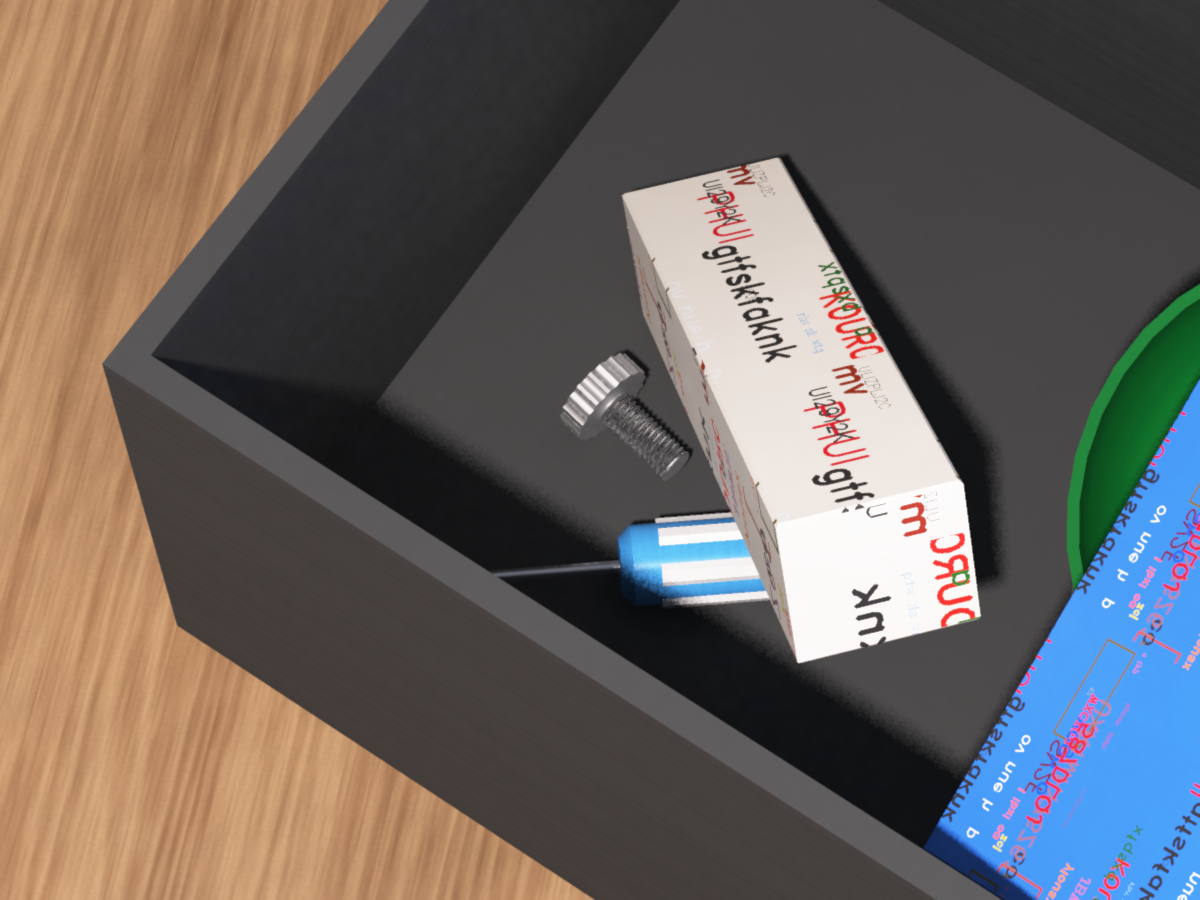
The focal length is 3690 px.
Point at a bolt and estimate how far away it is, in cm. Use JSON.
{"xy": [621, 415], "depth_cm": 94.7}
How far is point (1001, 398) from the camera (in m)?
0.967
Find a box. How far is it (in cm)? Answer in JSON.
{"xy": [801, 413], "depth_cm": 84.6}
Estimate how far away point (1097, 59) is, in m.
0.966
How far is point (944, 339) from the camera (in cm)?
97.3
